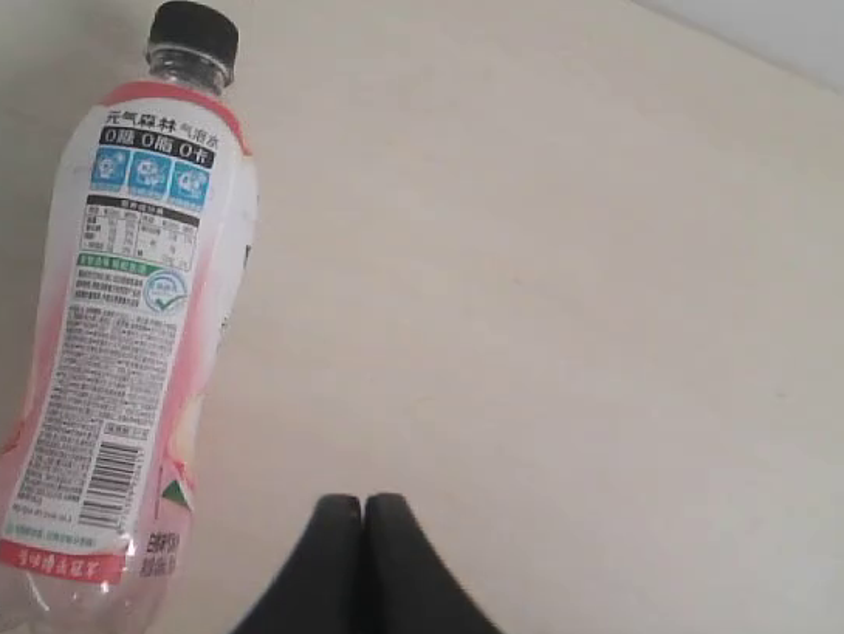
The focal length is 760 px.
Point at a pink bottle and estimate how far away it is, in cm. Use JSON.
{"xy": [120, 346], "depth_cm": 23.4}
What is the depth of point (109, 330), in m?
0.234
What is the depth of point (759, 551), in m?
0.338
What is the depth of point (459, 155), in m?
0.332
